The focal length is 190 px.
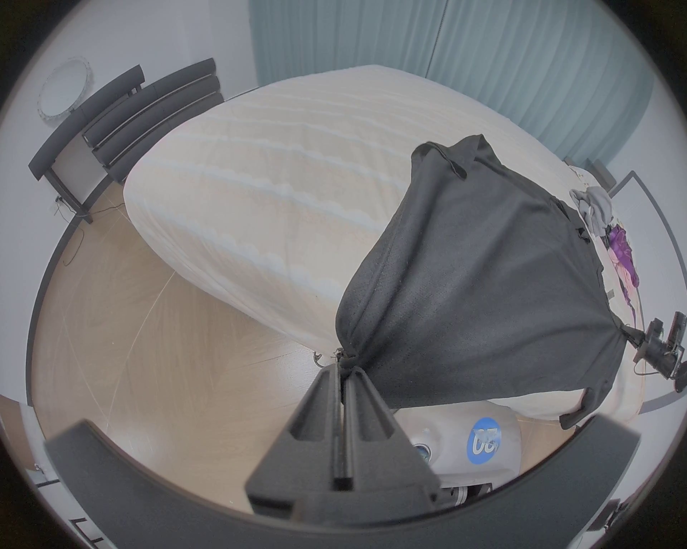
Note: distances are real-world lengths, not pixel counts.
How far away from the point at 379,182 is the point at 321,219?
0.09m

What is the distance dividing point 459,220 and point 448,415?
0.31 metres

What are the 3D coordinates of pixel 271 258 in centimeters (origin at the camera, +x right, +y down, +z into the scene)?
(-6.5, -1.5, 16.1)

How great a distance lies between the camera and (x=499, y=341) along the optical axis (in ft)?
0.43

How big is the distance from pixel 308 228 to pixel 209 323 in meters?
0.55

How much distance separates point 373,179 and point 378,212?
0.175 ft

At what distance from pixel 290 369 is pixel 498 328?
501mm

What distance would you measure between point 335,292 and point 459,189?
0.681ft

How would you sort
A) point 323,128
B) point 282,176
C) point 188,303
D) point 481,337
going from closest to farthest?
point 481,337, point 282,176, point 323,128, point 188,303

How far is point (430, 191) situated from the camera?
184 mm

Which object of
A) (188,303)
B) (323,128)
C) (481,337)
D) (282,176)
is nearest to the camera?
(481,337)

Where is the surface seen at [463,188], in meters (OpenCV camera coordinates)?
(0.161, -0.115, 0.207)

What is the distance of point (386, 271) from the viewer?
14.1 centimetres

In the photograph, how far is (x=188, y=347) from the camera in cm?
46.5

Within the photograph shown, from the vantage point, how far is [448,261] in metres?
0.15

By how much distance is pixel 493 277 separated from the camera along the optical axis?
0.502 feet

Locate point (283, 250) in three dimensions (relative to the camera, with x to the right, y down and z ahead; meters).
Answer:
(-0.053, -0.021, 0.161)

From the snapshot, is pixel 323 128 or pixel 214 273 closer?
pixel 214 273

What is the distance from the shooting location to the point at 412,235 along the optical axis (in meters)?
0.16

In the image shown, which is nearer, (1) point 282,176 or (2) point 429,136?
(1) point 282,176

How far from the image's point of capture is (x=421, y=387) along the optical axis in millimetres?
132

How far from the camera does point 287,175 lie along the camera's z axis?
7.53 inches

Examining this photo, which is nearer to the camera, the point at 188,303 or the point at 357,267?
the point at 357,267
